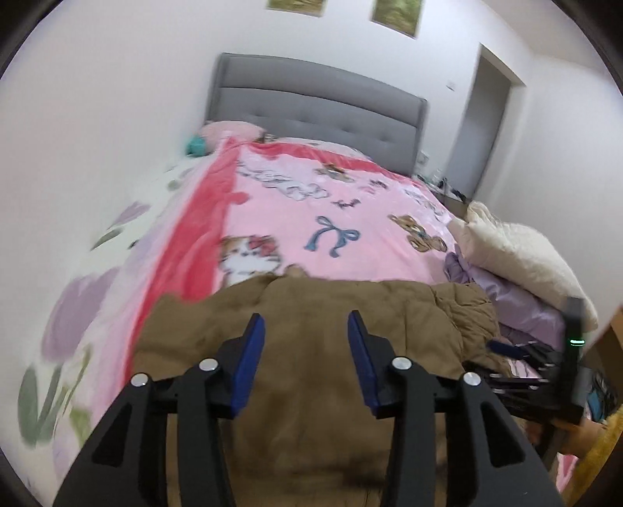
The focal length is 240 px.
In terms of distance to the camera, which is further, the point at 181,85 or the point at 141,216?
the point at 181,85

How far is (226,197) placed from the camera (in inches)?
25.21

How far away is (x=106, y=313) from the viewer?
0.291m

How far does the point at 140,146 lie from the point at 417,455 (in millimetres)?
971

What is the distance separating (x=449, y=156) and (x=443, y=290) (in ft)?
6.901

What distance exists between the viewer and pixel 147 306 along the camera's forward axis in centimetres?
31.2

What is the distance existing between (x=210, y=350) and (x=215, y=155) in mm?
943

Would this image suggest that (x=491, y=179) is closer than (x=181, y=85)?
No

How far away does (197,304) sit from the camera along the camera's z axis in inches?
10.41

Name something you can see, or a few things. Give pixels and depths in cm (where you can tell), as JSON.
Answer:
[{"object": "plain white wall", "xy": [97, 116]}, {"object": "pink cartoon-print blanket", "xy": [335, 218], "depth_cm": 68.8}, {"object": "brown padded coat", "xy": [312, 350]}, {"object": "doorway", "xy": [483, 116], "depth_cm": 204.5}, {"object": "grey tufted headboard", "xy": [312, 116], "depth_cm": 137.6}, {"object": "white sheet", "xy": [128, 241], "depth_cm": 47.5}]

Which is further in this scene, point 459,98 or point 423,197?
point 459,98

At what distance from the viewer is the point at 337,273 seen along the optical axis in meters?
0.485

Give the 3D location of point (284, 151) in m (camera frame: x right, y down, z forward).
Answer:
(-0.124, -0.564, 1.120)

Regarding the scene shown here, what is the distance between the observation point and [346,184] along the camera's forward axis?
3.227ft

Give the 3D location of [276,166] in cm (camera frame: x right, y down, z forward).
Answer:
(-14.2, -42.1, 98.1)

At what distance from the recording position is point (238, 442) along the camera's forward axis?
150 millimetres

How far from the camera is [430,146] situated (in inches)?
67.08

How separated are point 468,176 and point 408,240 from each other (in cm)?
278.1
